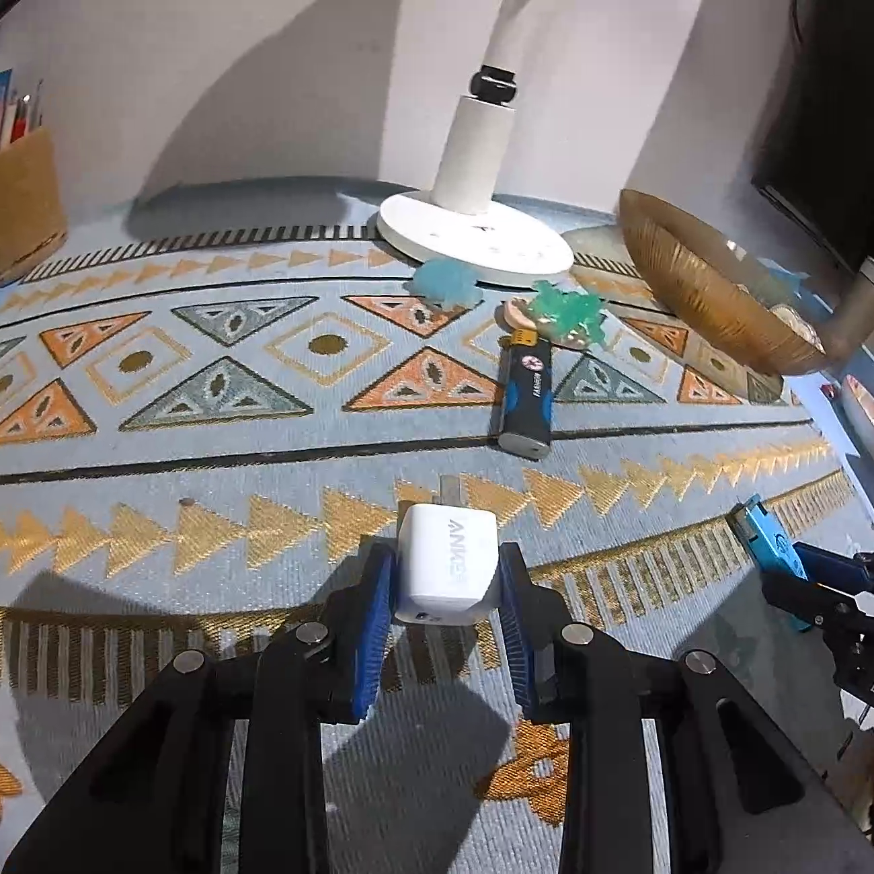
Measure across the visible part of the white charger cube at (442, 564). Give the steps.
Real size: about 2.7 cm
Opposite edges: (397, 564), (498, 566)
Apparent size = sqrt((498 - 397)^2 + (566 - 564)^2) = 101 px
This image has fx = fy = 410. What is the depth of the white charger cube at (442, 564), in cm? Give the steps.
Depth = focal length * real size / apparent size = 410 * 2.7 / 101 = 11.0 cm
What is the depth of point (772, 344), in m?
0.23
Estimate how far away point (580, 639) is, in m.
0.07
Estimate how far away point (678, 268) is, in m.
0.25
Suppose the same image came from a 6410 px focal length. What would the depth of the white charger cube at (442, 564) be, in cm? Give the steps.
Depth = focal length * real size / apparent size = 6410 * 2.7 / 101 = 171.4 cm
